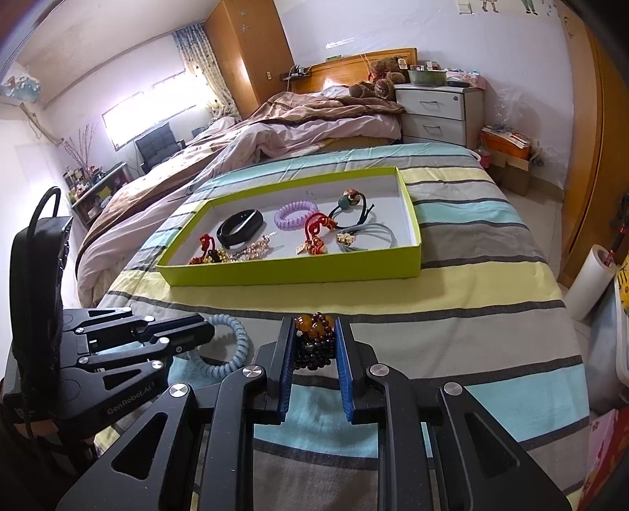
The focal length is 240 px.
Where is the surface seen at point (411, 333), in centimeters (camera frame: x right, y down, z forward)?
(6.7, 4.7, 15.2)

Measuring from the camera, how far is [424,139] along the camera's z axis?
3.526 feet

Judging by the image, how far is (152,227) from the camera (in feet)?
2.115

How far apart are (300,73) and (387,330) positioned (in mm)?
2495

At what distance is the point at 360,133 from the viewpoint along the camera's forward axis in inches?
39.54

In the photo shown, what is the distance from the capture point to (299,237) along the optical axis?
259 millimetres

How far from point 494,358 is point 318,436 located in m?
0.122

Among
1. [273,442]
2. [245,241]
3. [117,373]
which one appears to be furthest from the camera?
[245,241]

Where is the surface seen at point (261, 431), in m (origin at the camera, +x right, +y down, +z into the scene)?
(-0.032, 0.105, 0.123)

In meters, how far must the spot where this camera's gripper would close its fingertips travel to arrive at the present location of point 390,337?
0.059

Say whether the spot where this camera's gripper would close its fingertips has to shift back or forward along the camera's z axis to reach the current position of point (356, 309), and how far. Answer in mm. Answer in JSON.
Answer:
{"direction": "forward", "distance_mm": 50}

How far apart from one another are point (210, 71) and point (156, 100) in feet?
2.385

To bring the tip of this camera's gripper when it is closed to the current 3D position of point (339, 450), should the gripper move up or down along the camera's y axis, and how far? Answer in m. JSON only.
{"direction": "down", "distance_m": 0.068}

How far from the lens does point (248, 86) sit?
6.251 ft

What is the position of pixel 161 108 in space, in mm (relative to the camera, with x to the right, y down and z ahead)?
(-1786, -1835, 1999)

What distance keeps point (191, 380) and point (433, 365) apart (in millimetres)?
180

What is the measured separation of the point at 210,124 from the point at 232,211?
2.802 meters

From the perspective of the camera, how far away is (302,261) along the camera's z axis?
0.188 meters

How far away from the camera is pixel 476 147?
0.992 metres

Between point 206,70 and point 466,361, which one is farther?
point 206,70

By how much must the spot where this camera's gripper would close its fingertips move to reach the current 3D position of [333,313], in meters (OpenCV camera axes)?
(0.014, 0.001, 0.050)

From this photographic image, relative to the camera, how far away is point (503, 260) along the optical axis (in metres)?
0.166

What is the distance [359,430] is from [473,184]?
31.1 centimetres

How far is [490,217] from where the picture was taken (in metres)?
0.205

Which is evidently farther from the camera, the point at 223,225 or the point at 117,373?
the point at 223,225

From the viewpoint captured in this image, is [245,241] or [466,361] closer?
[466,361]

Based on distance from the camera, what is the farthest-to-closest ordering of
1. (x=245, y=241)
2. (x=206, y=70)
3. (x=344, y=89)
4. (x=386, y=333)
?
(x=206, y=70)
(x=344, y=89)
(x=245, y=241)
(x=386, y=333)
